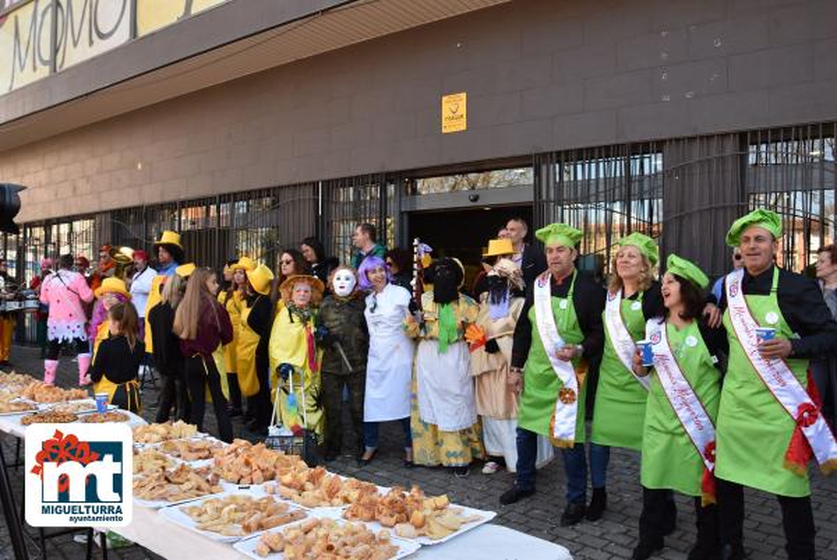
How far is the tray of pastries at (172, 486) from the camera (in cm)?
300.6
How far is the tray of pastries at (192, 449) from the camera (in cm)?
365.4
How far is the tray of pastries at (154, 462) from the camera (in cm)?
334.0
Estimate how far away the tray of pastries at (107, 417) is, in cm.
439.5
